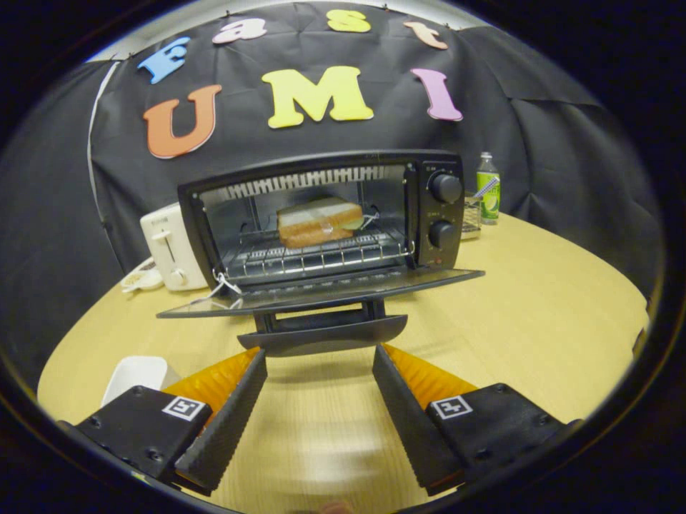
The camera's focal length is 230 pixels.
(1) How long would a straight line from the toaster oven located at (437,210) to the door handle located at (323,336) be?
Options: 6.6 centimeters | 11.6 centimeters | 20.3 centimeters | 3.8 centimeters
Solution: 20.3 centimeters
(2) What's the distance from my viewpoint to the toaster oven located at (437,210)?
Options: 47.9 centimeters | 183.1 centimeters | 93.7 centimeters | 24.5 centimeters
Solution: 24.5 centimeters
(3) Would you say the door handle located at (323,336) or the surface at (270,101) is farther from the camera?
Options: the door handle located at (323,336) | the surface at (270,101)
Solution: the surface at (270,101)
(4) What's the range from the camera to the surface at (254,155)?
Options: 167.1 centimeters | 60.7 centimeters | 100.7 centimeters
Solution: 60.7 centimeters
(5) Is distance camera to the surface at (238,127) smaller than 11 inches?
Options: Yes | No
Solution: No
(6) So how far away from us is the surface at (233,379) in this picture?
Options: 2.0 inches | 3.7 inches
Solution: 3.7 inches
